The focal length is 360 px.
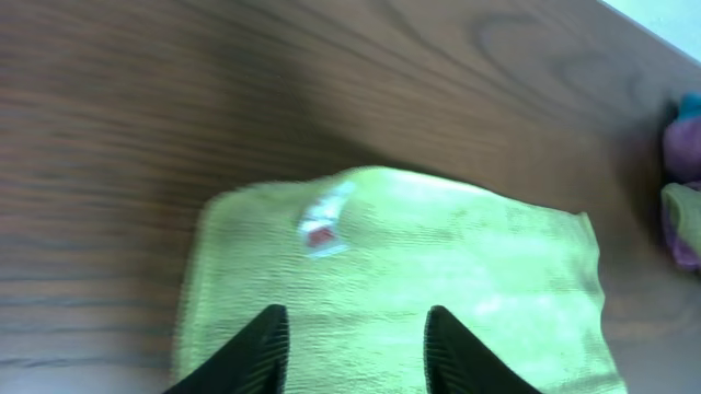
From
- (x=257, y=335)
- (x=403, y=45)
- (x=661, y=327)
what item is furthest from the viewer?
(x=661, y=327)

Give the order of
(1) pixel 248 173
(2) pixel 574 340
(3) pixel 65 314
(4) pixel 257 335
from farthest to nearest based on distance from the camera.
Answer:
(2) pixel 574 340
(1) pixel 248 173
(3) pixel 65 314
(4) pixel 257 335

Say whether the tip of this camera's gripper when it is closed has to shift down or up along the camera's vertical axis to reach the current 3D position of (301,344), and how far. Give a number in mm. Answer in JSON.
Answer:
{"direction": "down", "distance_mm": 38}

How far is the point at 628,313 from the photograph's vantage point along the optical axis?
326mm

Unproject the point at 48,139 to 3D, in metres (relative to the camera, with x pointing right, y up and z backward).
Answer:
(-0.118, 0.022, -0.136)

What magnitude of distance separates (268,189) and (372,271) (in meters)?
0.07

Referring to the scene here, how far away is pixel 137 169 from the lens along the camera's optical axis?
0.15 meters

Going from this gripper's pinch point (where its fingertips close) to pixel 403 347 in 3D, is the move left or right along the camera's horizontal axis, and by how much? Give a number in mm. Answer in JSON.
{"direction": "right", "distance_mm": 30}

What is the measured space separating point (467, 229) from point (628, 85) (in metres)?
0.30

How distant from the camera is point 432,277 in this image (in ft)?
0.72

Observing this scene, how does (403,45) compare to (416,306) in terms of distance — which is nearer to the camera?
(416,306)

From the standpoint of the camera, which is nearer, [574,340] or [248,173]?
[248,173]

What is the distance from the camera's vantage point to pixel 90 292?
0.447 ft

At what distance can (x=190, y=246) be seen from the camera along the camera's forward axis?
0.15 metres

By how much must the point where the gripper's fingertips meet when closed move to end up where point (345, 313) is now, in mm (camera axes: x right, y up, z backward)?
(-3, -27, -92)

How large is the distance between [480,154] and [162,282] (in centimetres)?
21.2

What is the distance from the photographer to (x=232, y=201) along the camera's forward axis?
0.547 ft

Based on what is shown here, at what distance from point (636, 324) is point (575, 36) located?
281 millimetres

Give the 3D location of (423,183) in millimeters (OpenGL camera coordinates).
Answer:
(43, 9, -220)

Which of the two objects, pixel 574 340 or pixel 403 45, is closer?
pixel 403 45

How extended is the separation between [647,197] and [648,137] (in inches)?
2.85

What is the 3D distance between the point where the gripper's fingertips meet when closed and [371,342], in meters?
0.11

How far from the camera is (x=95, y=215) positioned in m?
0.14

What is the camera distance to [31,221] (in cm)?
13.0

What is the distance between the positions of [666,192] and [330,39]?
1.201 feet

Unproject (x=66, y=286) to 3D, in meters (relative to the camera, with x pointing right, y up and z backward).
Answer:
(-0.109, -0.034, -0.133)

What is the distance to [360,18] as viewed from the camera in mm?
217
